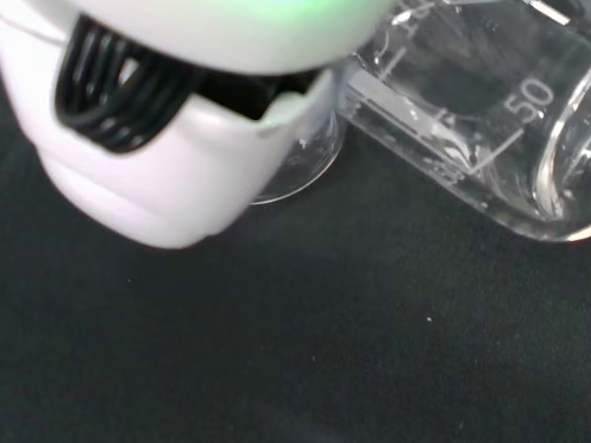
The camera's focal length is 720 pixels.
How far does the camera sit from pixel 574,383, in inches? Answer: Pixel 574,383 sits about 7.6 inches away.
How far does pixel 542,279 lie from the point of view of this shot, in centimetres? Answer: Approximately 20.4 centimetres.
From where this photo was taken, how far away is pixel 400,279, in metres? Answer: Somewhere near 0.212 metres.
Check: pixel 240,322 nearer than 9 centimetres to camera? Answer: No
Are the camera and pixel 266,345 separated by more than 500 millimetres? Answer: No
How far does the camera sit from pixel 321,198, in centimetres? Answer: 22.8 centimetres, roughly.
